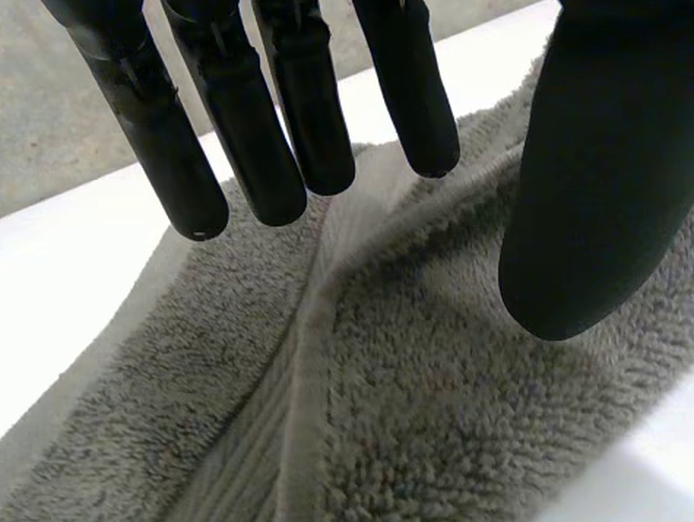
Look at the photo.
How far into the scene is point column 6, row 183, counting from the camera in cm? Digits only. 54.7
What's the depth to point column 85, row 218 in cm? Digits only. 48.3
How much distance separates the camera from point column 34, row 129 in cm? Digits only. 54.4
